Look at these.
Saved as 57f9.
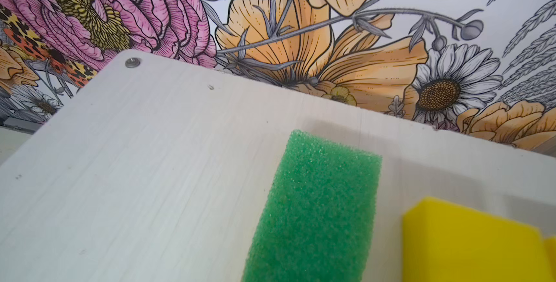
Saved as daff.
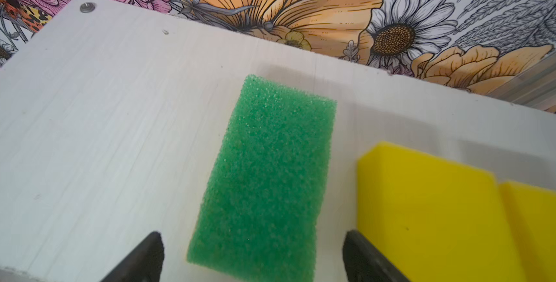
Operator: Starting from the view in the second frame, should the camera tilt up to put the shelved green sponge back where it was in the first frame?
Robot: yes
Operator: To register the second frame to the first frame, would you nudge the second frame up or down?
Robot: down
